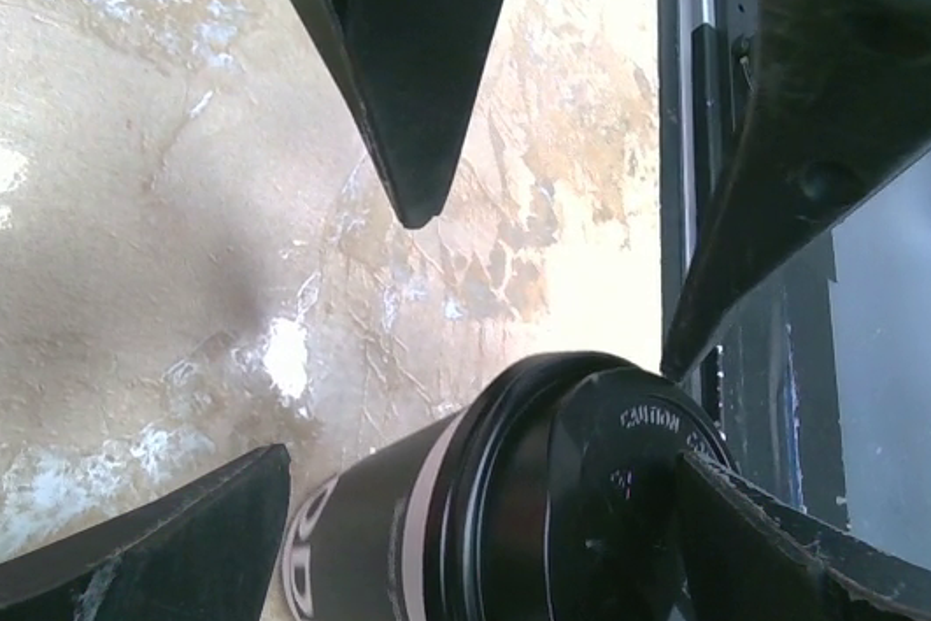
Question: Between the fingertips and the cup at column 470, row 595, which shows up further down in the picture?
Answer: The cup at column 470, row 595.

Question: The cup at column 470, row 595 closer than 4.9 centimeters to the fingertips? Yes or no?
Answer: Yes.

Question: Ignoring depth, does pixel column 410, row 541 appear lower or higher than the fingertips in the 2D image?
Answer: Lower.

